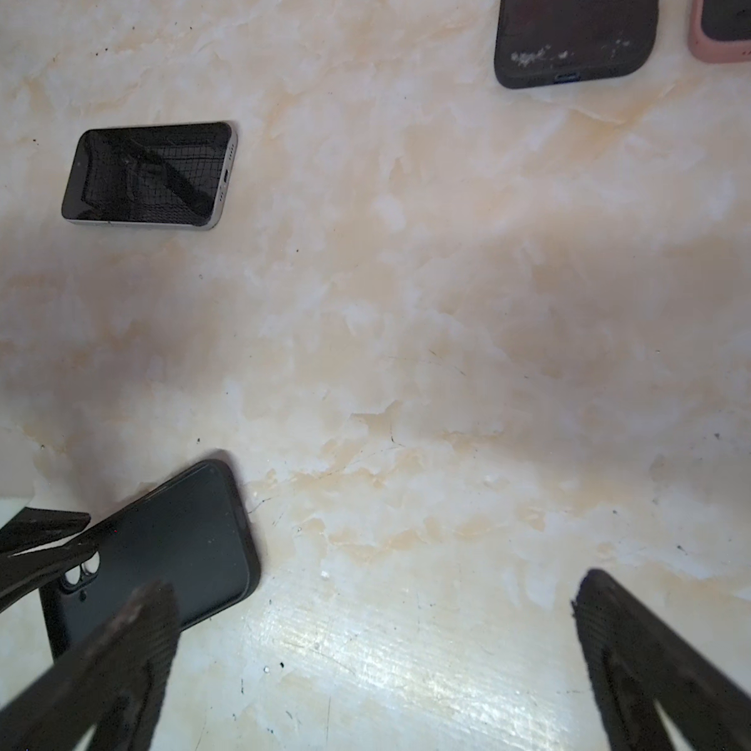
(1) From the camera's view, is the black phone case at pixel (607, 29) to the left of my hand? True or false?
Solution: false
(2) Which vertical direction, in this photo, should the gripper move to put distance between itself and the black phone case at pixel (607, 29)?
Solution: down
